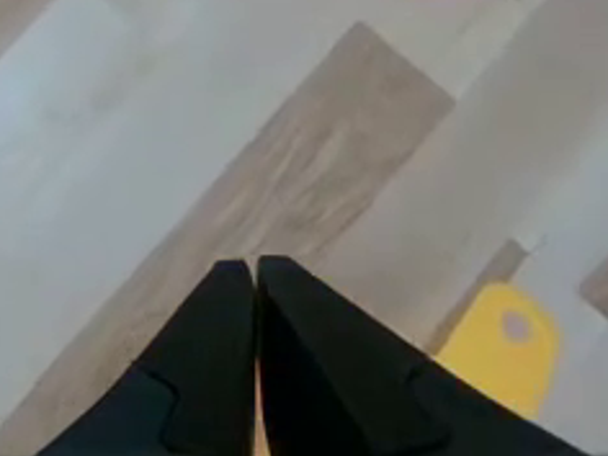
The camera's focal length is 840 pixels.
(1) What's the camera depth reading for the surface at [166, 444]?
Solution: 6.1 centimetres.
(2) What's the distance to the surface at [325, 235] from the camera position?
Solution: 29.5 centimetres.
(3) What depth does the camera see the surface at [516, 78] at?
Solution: 31.2 centimetres.
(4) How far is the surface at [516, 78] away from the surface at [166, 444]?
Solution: 27.3 centimetres.
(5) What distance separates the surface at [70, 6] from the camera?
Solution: 28.7 centimetres.
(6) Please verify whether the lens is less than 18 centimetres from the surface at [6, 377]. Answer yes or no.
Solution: No.
